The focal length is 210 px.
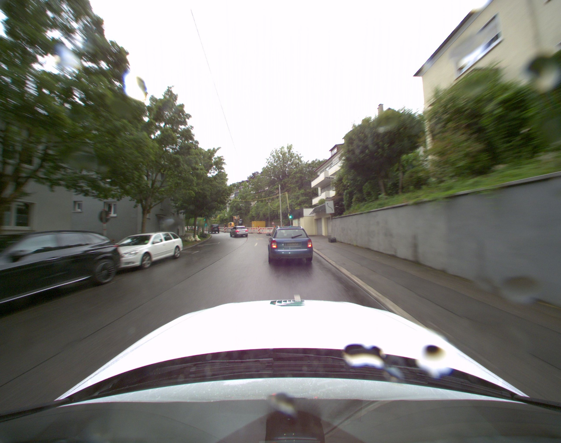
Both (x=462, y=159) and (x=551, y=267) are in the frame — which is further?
(x=462, y=159)

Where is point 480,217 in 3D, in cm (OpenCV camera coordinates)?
(423, -5, 453)

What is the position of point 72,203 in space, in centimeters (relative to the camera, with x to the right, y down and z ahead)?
(-1203, -94, 1192)

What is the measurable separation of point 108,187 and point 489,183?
13336 millimetres

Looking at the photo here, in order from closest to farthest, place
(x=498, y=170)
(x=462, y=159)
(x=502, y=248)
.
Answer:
1. (x=502, y=248)
2. (x=498, y=170)
3. (x=462, y=159)

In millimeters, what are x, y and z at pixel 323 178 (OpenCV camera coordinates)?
(5335, -5633, 28865)

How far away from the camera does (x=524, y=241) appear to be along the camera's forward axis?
3.70 metres

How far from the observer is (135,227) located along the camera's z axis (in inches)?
683

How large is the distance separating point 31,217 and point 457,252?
17265 millimetres

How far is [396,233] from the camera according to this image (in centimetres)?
779

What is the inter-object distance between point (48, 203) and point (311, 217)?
871 inches

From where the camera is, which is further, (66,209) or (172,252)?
(66,209)

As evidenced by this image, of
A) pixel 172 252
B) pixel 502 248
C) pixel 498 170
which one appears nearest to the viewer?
pixel 502 248

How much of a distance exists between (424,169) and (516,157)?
7.09 ft

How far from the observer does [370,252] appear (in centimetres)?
909

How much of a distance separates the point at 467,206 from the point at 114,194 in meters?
19.2

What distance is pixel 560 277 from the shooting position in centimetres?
321

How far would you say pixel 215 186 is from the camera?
20.8m

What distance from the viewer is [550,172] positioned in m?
3.76

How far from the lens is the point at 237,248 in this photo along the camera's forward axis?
1353 centimetres

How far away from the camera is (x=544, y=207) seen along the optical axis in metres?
3.42

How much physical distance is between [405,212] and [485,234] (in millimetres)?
2813
